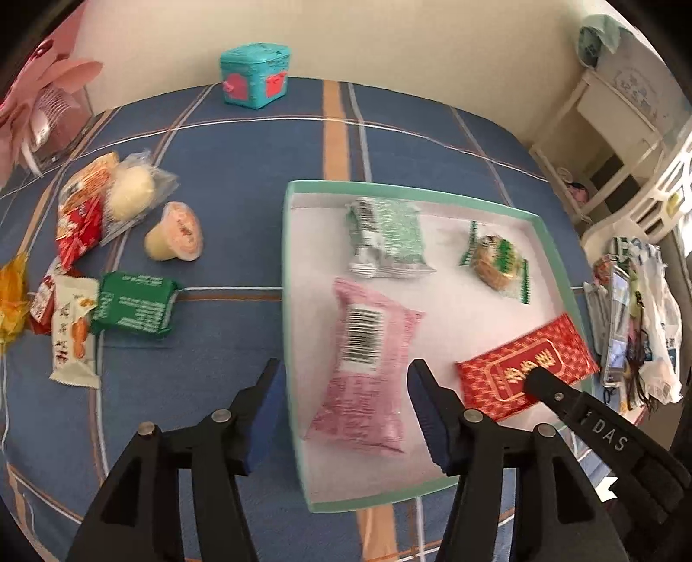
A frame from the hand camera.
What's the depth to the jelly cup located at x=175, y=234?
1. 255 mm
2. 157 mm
2.

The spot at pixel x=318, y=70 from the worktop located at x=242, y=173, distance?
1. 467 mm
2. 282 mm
2.

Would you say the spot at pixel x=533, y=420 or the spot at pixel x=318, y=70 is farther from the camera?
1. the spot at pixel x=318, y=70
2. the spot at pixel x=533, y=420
1.

